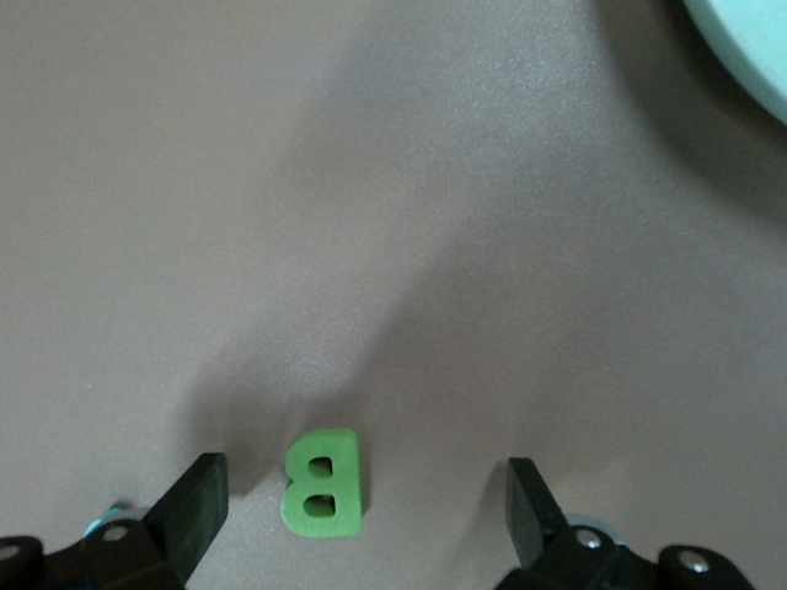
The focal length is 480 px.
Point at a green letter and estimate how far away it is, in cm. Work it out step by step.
Location: (321, 503)
Edge pixels: (320, 430), (320, 536)
Size in pixels = 536 - 430 = 106 px
Real size ≈ 3.2 cm
Depth = focal length · real size / size in pixels = 480 · 3.2 / 106 = 14.5 cm
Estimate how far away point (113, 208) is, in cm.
15.2
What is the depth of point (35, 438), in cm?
15.5
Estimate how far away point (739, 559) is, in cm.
15.0
